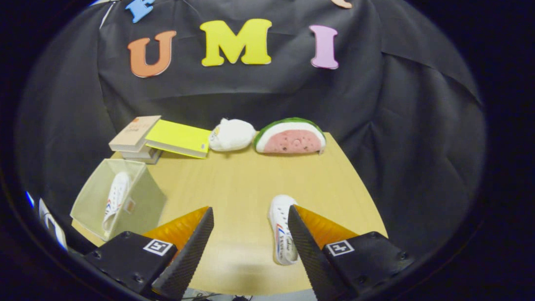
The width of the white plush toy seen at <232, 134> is 18 centimetres.
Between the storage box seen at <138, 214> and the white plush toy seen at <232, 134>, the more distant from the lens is the white plush toy.
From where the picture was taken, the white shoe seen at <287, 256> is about 23 centimetres away.
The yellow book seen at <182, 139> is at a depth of 60 centimetres.
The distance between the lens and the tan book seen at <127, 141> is 48 centimetres.
